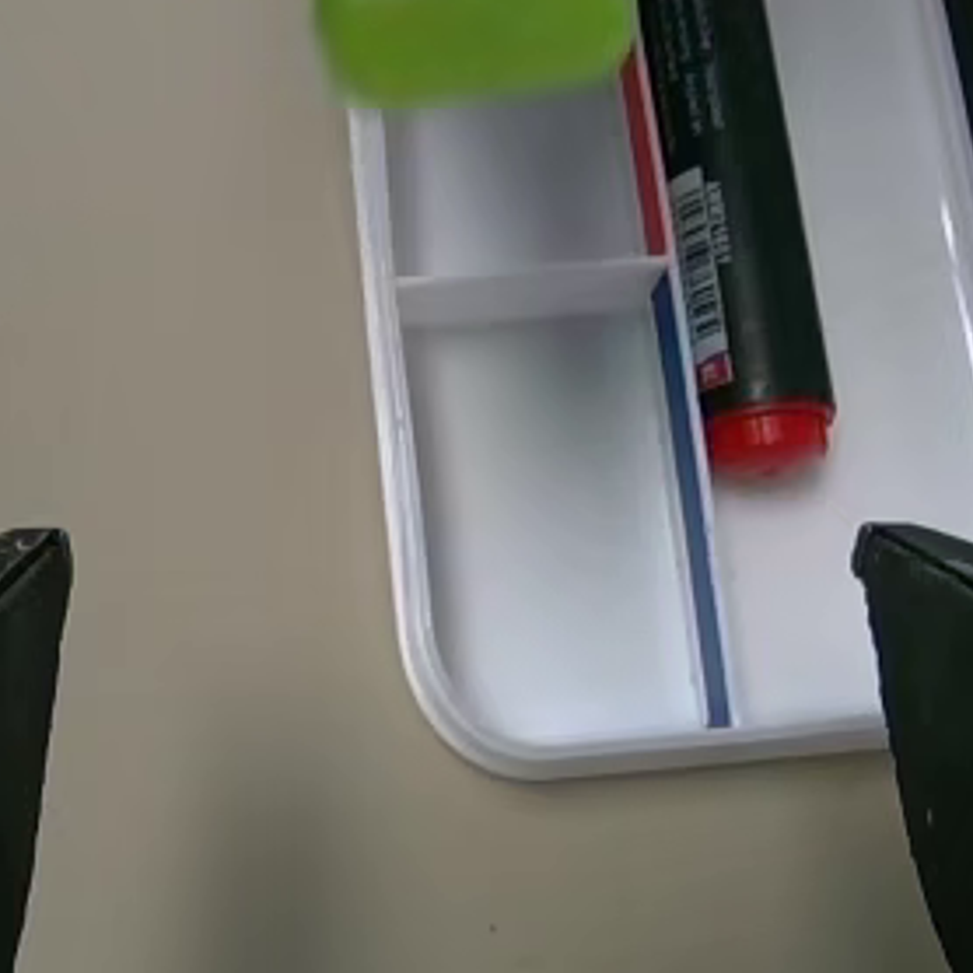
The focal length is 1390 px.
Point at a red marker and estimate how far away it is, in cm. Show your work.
Location: (712, 82)
Opposite edges: (652, 81), (773, 60)
Span in the image = √((773 − 652)² + (81 − 60)²) = 123 px
True span ≈ 1.6 cm
Distance from the camera = focal length × true span ÷ span in the image = 1390 × 1.6 ÷ 123 = 18.1 cm
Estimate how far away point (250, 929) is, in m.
0.17
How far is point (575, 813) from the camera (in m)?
0.17
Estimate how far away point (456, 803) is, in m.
0.17
